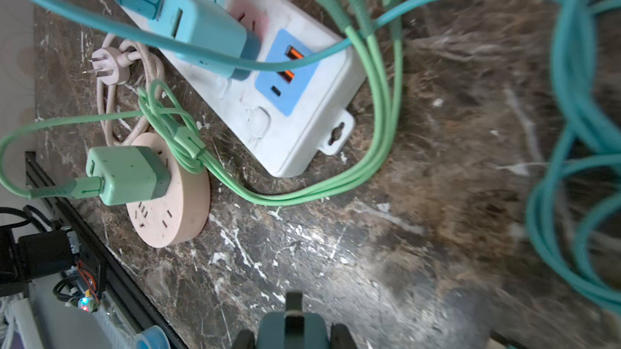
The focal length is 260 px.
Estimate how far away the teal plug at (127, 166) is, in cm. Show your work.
True size ~ 4.4 cm
Opposite edges: (127, 146), (129, 202)
Size in pixels = sqrt((129 - 127)**2 + (202 - 146)**2) = 56 px
Depth = focal length * true size / size in pixels = 260 * 4.4 / 56 = 20.4 cm
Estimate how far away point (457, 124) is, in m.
0.127
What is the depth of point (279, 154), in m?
0.150
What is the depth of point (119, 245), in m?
0.353
